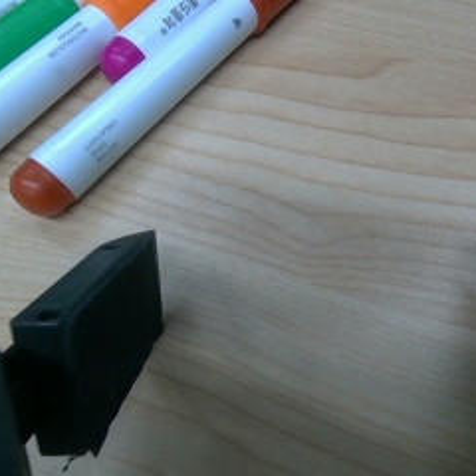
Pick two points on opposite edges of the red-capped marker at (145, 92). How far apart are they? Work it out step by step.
Physical size ≈ 1.4 cm
Edge pixels: (129, 74), (165, 113)
Size in pixels = √((165 − 129)² + (113 − 74)²) = 53 px
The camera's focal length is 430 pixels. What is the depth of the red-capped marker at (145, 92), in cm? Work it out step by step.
Distance from the camera = focal length × physical size / size in pixels = 430 × 1.4 / 53 = 11.4 cm
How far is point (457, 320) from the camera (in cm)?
10.2
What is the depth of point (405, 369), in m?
0.097
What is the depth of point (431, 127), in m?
0.129
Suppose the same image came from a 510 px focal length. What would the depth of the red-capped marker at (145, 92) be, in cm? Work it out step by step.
Distance from the camera = focal length × physical size / size in pixels = 510 × 1.4 / 53 = 13.5 cm
